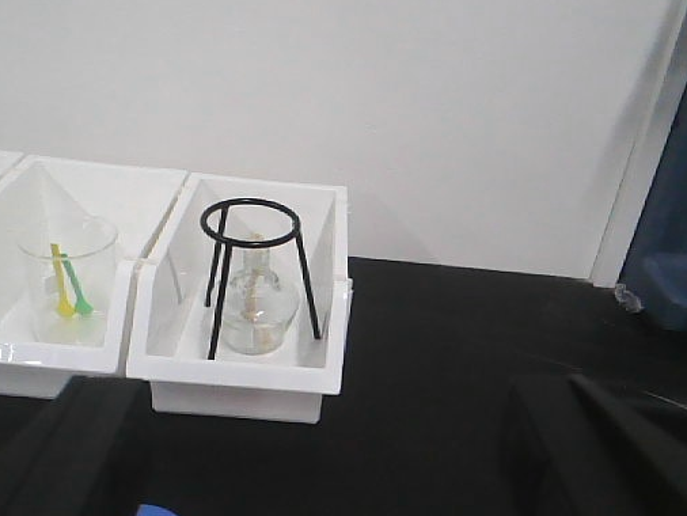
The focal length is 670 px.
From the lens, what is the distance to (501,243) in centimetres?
75.5

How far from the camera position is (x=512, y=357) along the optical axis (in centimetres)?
63.2

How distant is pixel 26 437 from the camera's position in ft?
0.296

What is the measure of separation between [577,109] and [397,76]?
0.602ft

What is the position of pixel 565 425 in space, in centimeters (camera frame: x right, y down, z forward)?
(3.2, 2.4, 9.8)

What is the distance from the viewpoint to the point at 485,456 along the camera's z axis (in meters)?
0.521

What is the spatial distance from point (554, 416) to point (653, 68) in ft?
2.132

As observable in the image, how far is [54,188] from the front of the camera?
65.0cm

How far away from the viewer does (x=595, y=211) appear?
2.404ft

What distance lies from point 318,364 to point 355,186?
243 mm

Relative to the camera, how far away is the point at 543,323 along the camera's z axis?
68.6cm

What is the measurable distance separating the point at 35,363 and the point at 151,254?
11.0 cm

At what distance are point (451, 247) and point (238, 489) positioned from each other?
0.388 metres

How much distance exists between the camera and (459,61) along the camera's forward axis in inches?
25.75

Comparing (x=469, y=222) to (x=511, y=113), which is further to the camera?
(x=469, y=222)

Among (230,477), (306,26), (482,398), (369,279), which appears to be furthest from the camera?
(369,279)

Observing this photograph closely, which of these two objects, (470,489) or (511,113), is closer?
(470,489)

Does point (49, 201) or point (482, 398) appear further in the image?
point (49, 201)

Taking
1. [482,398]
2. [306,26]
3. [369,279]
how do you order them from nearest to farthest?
[482,398], [306,26], [369,279]

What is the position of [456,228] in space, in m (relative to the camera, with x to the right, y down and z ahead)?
(0.125, -0.032, 0.747)

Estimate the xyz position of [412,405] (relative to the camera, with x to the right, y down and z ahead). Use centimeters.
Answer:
(5.7, 12.2, 56.2)

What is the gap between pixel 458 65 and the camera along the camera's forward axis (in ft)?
2.154

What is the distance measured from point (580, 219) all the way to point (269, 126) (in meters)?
0.349
